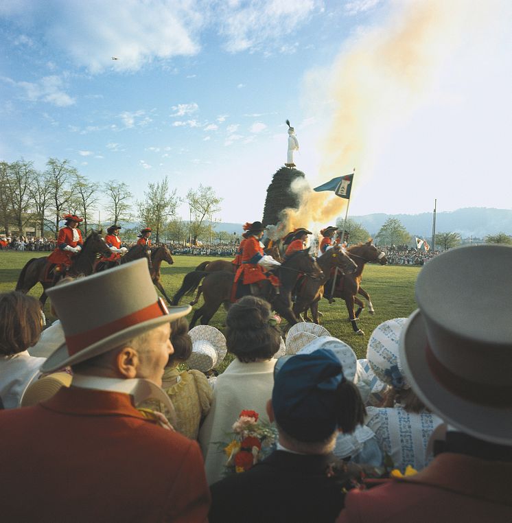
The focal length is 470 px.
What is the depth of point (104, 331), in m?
1.553
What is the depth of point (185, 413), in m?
2.246
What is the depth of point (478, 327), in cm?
127.7
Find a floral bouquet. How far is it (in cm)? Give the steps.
Pixel: (248, 442)
Edges: (226, 474), (262, 420)
Size in pixels = √((262 - 226)² + (474 - 420)²) = 65 px
Real size ≈ 26.6 cm
Distance from the camera = focal length × real size / size in pixels = 470 × 26.6 / 65 = 192.3 cm
